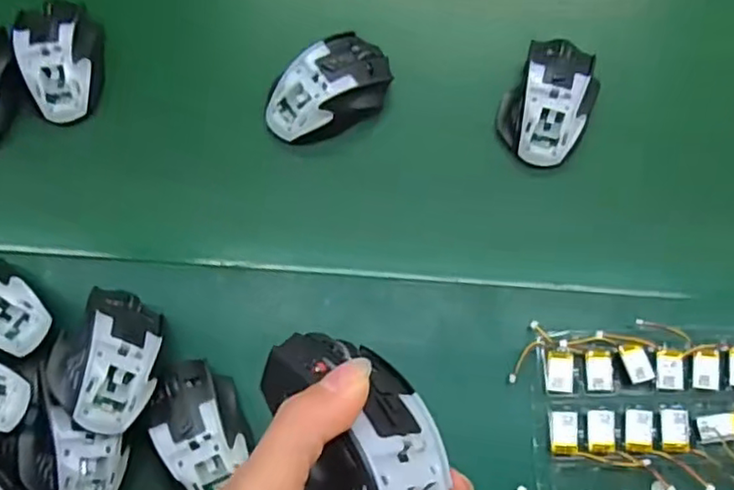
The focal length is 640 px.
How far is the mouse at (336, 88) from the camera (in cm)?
55.7
